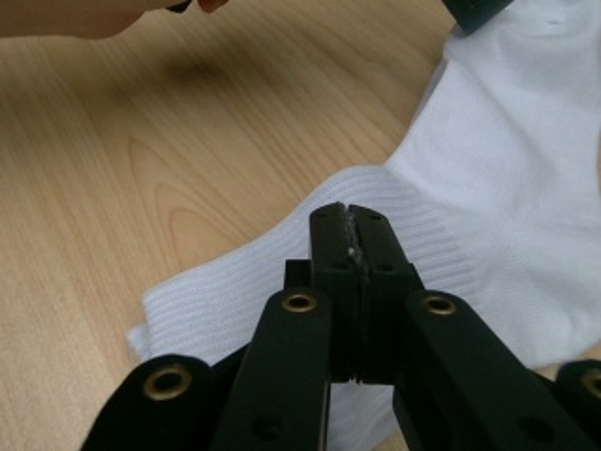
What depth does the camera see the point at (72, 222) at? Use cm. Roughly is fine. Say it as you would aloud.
seventeen centimetres
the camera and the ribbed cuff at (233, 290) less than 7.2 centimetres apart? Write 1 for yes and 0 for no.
0
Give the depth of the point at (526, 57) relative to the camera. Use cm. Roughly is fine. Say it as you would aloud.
nineteen centimetres
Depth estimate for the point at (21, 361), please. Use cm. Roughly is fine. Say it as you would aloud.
fourteen centimetres
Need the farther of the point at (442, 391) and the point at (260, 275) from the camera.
the point at (260, 275)
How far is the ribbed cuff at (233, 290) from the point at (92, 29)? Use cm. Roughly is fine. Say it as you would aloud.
eleven centimetres
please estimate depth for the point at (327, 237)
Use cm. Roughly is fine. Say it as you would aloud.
nine centimetres
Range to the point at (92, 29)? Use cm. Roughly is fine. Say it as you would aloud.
sixteen centimetres
